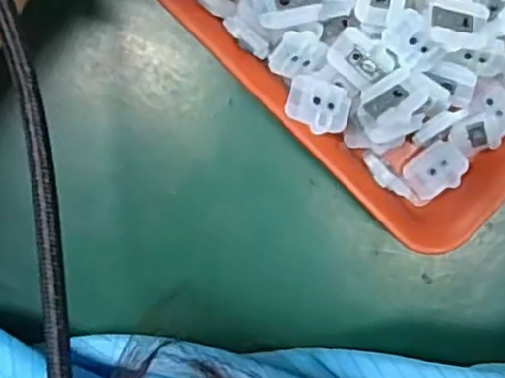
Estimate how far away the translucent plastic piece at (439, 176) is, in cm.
25.4
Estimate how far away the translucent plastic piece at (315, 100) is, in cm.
23.5
